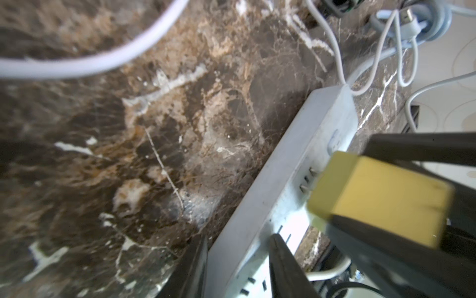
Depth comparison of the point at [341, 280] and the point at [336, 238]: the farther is the point at [341, 280].
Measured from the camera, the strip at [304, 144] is 11 cm away.
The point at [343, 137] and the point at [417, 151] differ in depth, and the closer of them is the point at [417, 151].
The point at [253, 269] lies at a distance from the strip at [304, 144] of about 7 cm.
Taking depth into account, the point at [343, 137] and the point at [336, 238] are 8 cm apart.
